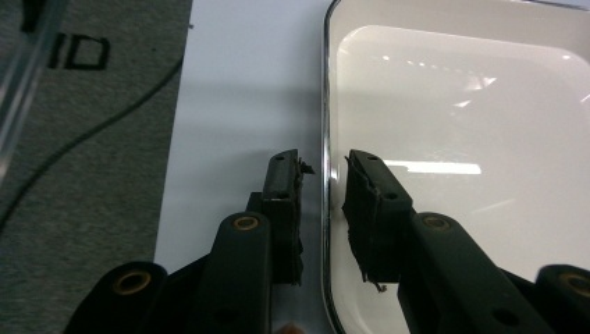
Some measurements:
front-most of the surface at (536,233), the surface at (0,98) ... the surface at (536,233)
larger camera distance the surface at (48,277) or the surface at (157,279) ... the surface at (48,277)
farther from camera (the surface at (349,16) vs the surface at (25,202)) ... the surface at (25,202)
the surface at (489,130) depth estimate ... 13.1 centimetres
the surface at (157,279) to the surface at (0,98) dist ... 101.2 centimetres
